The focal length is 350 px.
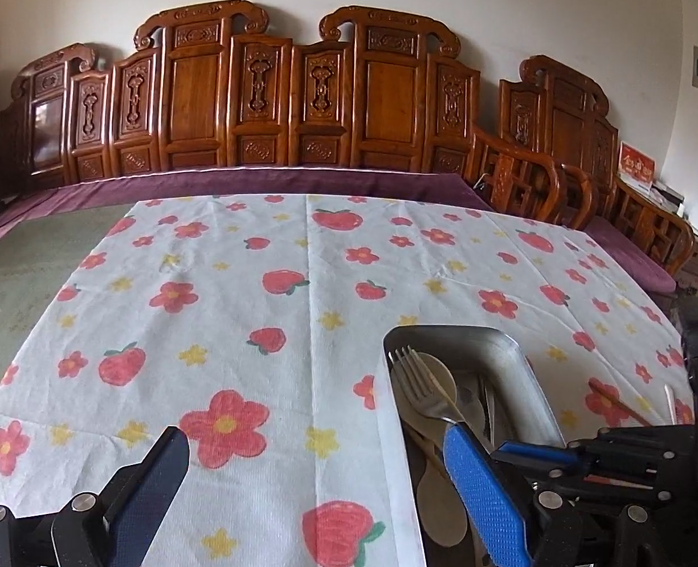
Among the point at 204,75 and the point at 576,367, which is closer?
the point at 576,367

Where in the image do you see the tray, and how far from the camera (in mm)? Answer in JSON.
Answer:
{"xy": [390, 448], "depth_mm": 208}

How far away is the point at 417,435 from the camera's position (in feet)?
0.763

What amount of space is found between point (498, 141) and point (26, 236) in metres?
1.317

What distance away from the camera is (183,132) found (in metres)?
1.108

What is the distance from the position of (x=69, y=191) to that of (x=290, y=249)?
114.0 cm

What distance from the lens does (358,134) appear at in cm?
118.7

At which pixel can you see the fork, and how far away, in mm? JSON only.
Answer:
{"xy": [418, 382], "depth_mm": 250}

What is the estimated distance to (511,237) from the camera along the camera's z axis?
59.8cm

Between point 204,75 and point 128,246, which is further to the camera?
point 204,75

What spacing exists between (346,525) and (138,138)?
1.395m

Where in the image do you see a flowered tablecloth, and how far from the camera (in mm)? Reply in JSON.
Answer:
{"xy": [233, 345], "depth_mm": 306}

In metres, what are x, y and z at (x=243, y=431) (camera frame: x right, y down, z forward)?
(-0.078, 0.109, 0.235)

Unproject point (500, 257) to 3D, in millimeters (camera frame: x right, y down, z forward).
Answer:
(241, -47, 522)

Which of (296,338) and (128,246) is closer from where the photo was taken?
(296,338)

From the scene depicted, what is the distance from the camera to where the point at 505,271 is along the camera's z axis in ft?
1.583

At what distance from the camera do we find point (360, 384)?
0.939 feet

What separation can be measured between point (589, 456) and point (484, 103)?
1.424 m

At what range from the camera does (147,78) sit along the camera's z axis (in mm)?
1006

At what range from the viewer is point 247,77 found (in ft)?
3.508
